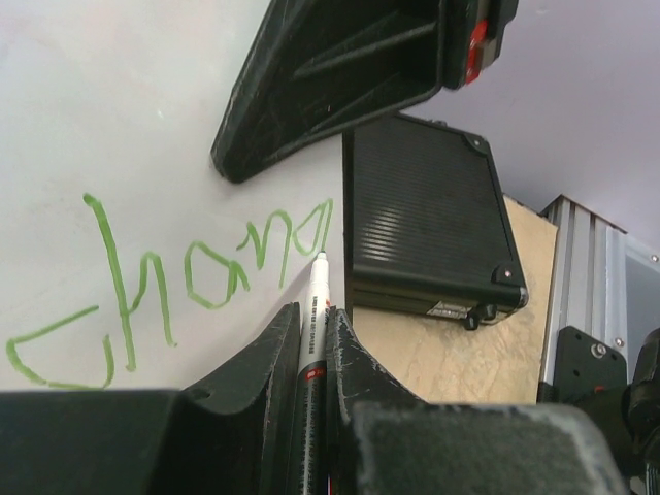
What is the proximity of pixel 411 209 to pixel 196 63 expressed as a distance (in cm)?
26.3

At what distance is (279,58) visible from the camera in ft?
0.357

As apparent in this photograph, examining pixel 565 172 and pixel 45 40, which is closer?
pixel 45 40

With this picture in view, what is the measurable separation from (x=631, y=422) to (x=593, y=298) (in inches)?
8.13

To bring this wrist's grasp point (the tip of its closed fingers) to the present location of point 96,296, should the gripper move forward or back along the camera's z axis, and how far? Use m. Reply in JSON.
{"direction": "back", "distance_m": 0.027}

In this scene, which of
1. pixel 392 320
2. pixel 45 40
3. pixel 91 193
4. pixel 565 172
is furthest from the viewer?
pixel 565 172

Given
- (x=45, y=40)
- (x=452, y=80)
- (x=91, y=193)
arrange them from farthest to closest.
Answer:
(x=452, y=80)
(x=91, y=193)
(x=45, y=40)

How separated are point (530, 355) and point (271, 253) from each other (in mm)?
318

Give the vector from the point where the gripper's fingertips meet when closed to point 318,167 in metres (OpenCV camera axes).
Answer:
(0.001, -0.057, 0.009)

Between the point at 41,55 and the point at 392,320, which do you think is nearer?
the point at 41,55

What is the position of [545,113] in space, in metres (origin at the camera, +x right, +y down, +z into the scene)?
(0.239, -0.157, 0.456)

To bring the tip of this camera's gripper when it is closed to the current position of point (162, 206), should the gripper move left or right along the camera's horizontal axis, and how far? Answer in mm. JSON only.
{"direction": "left", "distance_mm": 44}

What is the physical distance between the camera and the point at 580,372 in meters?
0.370

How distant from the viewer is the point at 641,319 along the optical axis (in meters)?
0.443

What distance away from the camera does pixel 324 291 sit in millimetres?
147

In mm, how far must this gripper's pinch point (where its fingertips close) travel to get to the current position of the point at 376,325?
208

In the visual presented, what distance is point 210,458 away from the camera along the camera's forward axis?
0.112 feet

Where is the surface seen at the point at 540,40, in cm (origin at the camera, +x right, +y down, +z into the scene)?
(20.8, -21.4, 40.5)

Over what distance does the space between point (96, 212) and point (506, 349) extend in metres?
0.365

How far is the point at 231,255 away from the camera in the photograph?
0.493 feet

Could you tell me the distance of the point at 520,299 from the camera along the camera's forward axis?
1.096 ft

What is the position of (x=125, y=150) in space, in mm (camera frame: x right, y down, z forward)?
(-55, -26, 105)

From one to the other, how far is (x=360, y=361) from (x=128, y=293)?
0.270 ft

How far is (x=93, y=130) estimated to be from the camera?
0.097m

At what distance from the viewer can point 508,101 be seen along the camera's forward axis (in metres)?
0.461

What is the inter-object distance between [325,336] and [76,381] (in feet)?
0.293

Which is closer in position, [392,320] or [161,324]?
[161,324]
